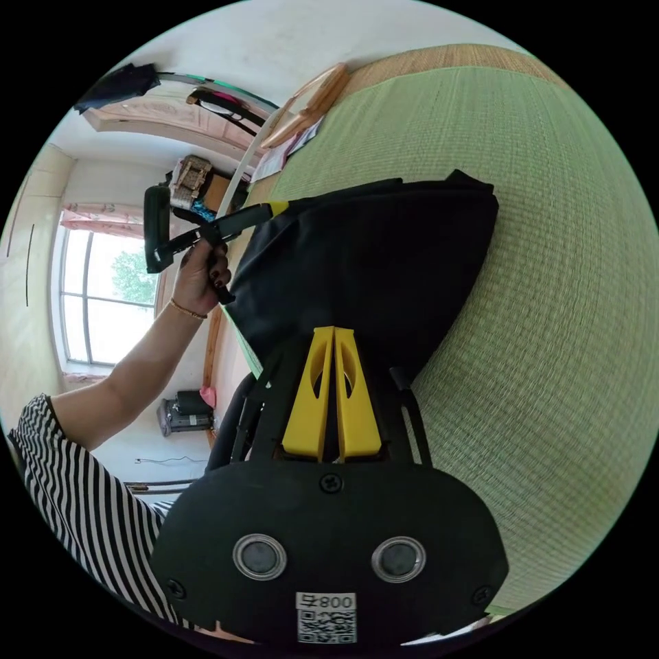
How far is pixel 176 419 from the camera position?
273.4 centimetres

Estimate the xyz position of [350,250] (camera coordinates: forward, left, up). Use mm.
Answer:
(219, -20, 102)

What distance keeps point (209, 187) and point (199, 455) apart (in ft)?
13.802

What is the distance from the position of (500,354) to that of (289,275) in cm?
29.4

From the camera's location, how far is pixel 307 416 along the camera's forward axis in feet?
0.229

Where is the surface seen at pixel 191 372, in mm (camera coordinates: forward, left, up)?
(3080, 2729, -695)

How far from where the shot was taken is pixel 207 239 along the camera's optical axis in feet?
0.699

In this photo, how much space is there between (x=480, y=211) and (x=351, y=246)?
14.9 centimetres

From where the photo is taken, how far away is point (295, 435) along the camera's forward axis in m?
0.063

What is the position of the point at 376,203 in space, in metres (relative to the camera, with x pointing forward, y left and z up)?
(0.191, -0.050, 0.154)

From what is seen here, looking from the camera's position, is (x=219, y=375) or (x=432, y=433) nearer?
(x=432, y=433)

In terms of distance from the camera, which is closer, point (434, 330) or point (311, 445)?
point (311, 445)

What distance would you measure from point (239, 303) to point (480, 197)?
0.449 m

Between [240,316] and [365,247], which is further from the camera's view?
[240,316]

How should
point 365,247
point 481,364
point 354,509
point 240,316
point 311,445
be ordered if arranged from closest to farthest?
point 354,509 → point 311,445 → point 481,364 → point 365,247 → point 240,316

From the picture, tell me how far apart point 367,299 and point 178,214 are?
9.960ft

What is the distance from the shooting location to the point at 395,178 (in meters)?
0.197

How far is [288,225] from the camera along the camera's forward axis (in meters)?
0.295

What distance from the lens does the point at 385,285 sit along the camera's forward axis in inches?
7.59

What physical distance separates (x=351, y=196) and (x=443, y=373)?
0.813 ft

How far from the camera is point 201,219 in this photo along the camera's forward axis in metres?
1.892

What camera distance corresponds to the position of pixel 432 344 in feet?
0.553

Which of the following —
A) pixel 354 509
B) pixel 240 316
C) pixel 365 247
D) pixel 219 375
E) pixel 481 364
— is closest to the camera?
pixel 354 509
